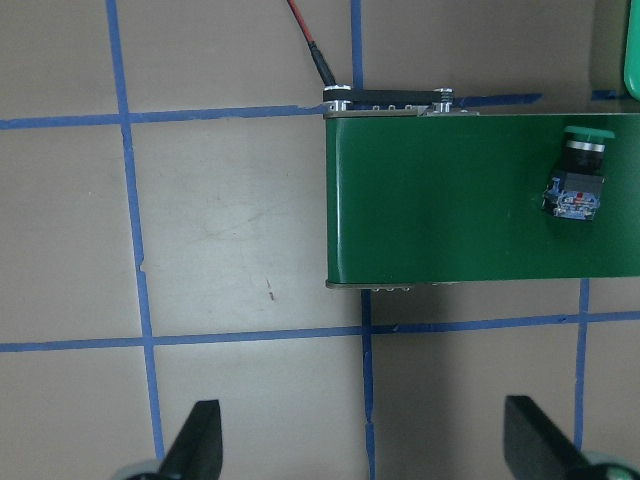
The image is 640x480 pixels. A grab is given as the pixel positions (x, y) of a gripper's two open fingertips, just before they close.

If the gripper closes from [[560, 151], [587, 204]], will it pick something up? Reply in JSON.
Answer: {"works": false, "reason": "finger_hits_object"}

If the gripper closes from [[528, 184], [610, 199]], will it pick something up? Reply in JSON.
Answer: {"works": true}

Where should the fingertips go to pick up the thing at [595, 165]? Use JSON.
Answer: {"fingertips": [[530, 166], [615, 191]]}

